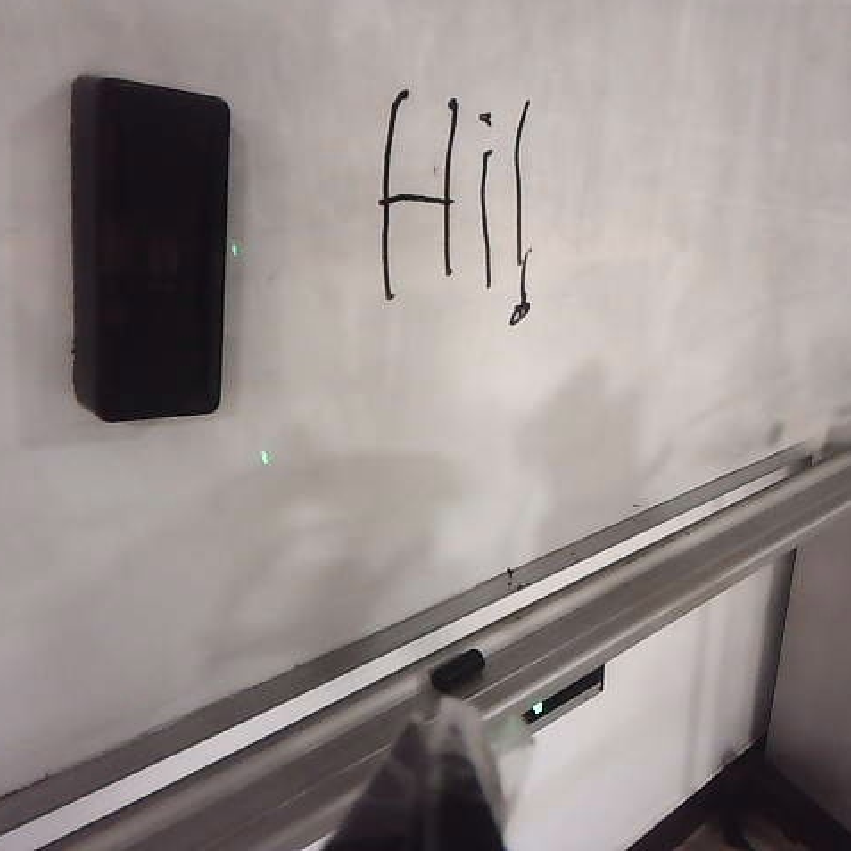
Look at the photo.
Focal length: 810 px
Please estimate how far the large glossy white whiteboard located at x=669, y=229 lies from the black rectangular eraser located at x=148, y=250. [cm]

Approximately 34.9 cm.

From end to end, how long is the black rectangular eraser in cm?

Approximately 12.5 cm.

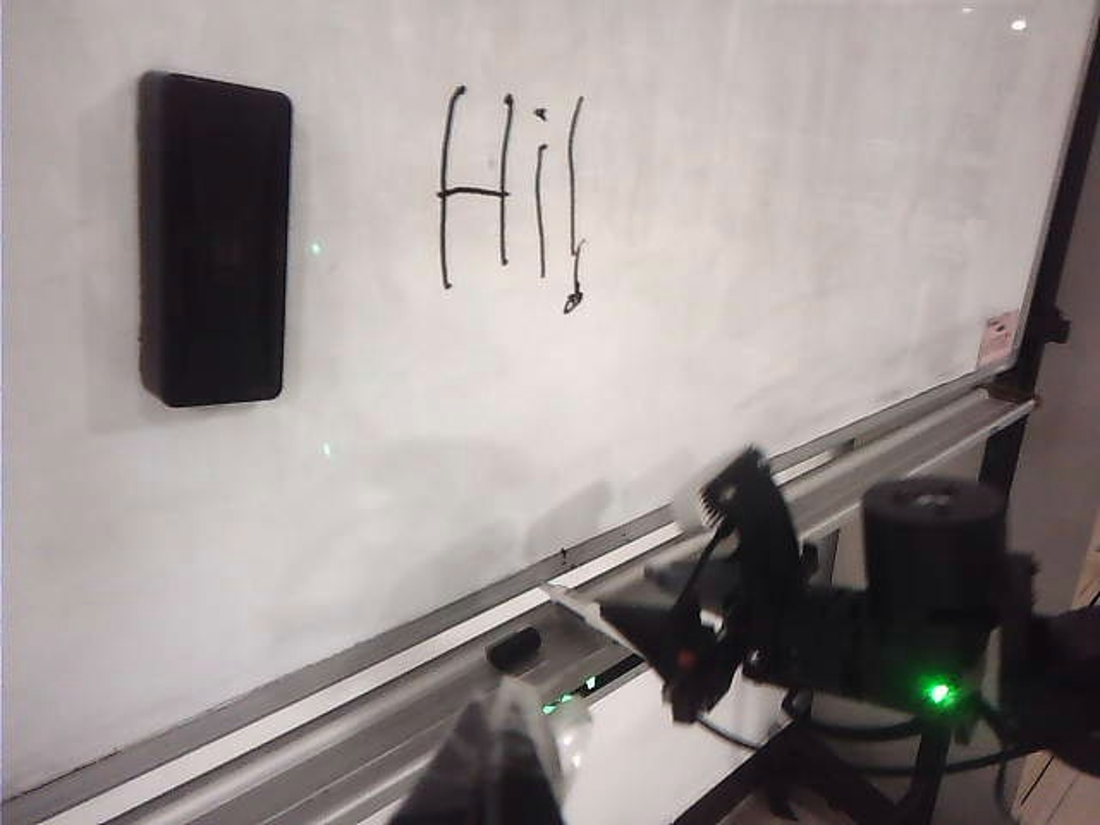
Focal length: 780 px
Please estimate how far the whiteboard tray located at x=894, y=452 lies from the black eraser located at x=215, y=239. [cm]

Approximately 70.6 cm.

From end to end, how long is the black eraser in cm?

Approximately 12.5 cm.

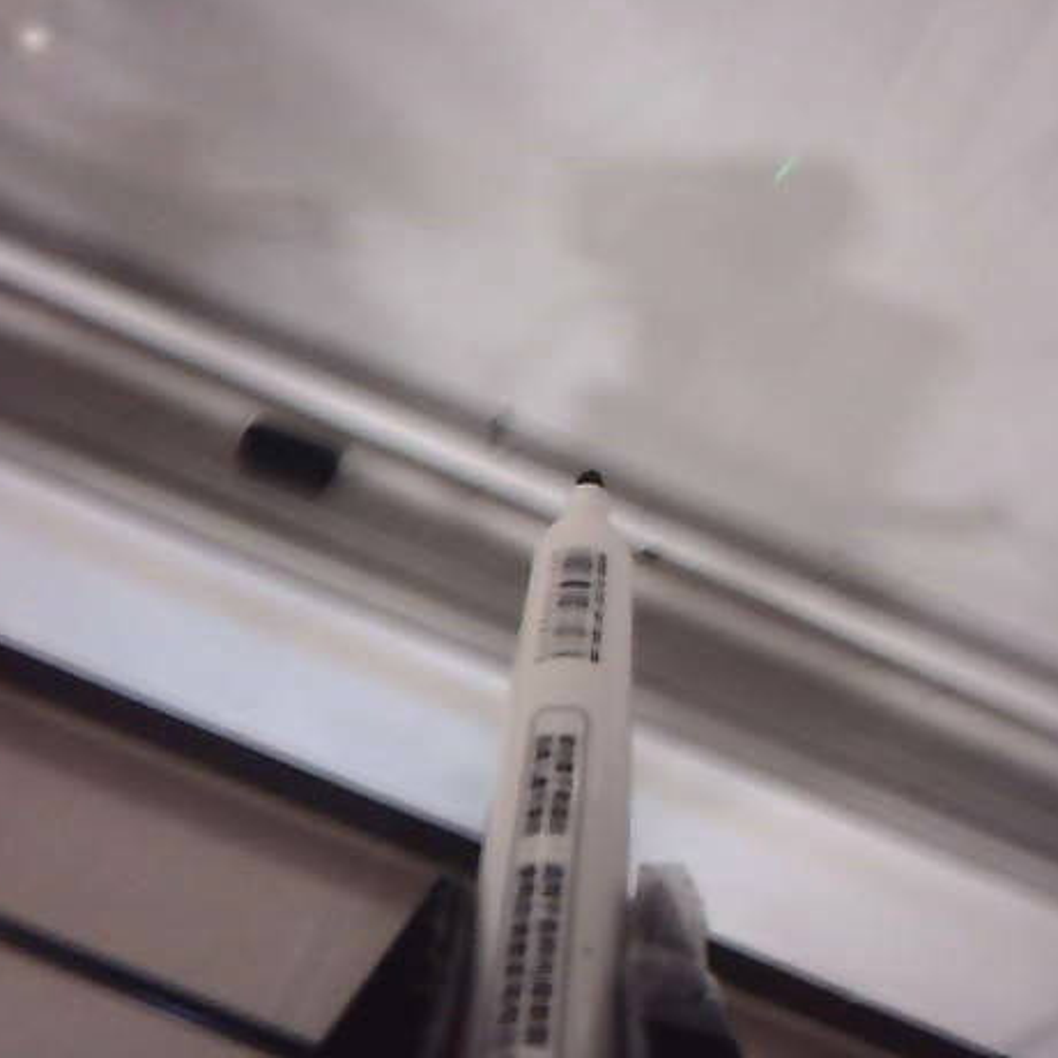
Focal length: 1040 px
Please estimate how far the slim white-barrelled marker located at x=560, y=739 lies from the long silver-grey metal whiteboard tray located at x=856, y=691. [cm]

Approximately 30.6 cm.

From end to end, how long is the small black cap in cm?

Approximately 3.6 cm.

